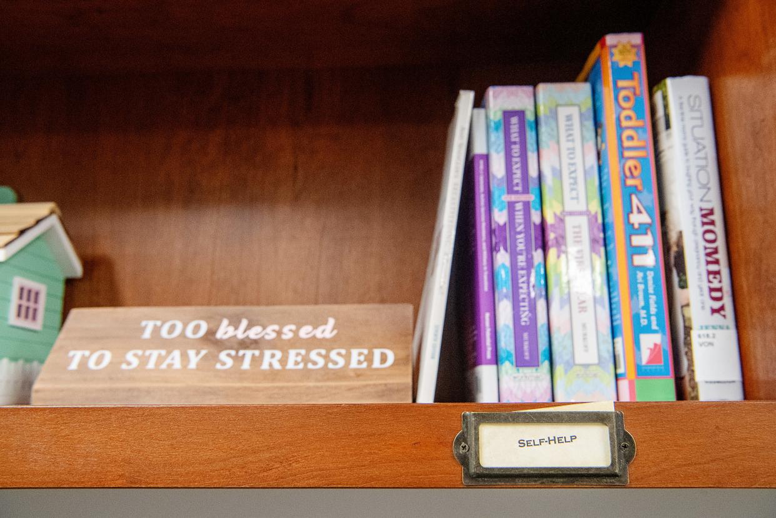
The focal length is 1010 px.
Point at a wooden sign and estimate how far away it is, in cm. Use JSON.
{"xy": [230, 354], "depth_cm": 65.0}
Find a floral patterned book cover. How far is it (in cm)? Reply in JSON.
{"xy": [518, 247], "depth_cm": 65.2}
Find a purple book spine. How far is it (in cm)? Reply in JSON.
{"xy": [480, 267], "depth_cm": 65.3}
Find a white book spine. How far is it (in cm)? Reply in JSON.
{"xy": [441, 256], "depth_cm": 64.2}
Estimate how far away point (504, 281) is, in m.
0.65
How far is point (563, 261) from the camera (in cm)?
64.5
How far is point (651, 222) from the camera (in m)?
0.64
